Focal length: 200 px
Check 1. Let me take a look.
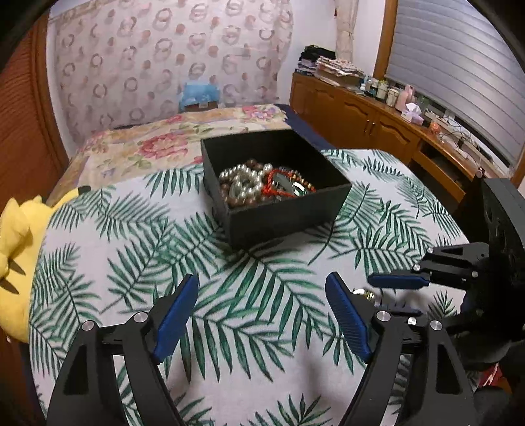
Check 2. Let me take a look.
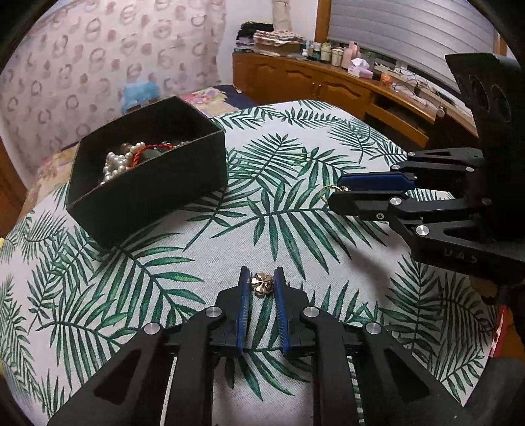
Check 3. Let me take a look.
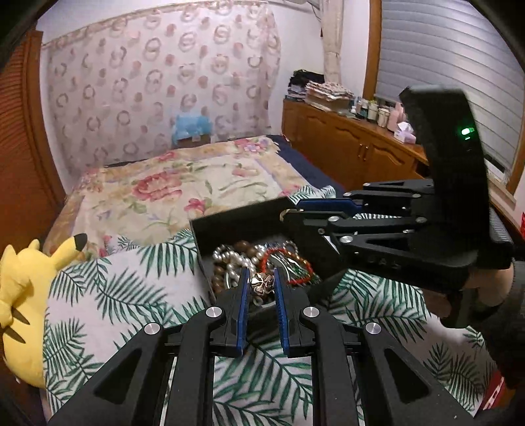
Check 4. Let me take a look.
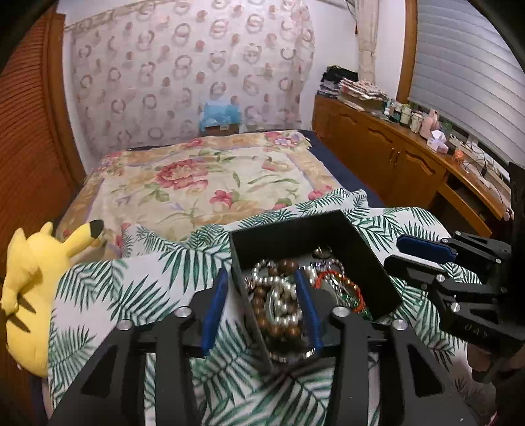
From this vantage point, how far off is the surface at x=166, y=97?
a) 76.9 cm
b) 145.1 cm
b
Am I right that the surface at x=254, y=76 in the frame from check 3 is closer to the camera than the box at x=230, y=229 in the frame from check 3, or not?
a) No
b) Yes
a
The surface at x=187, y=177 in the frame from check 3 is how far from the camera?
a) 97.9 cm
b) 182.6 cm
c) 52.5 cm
a
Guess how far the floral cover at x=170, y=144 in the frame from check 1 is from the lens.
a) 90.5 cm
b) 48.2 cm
a
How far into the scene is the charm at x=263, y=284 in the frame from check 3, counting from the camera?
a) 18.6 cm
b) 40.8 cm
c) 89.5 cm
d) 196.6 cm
a
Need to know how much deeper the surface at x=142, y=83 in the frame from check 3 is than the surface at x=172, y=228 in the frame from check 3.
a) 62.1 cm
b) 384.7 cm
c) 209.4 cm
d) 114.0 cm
a
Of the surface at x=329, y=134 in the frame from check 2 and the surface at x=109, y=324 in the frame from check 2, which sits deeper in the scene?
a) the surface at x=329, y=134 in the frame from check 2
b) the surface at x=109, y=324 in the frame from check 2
a
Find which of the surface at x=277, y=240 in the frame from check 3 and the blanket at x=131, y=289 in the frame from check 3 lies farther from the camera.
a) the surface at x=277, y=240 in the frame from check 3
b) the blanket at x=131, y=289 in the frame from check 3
a
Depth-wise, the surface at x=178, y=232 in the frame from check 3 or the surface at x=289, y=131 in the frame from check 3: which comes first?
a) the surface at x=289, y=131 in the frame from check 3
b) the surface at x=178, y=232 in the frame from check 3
b
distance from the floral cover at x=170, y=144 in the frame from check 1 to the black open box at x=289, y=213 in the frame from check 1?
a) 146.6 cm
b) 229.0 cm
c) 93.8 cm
c
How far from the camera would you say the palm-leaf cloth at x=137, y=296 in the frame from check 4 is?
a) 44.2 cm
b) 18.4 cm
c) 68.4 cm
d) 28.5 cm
b
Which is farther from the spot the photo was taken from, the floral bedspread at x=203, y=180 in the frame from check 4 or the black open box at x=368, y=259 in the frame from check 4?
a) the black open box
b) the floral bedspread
b
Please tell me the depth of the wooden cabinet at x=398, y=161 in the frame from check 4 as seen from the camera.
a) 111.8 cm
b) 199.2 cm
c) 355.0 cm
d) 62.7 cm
a
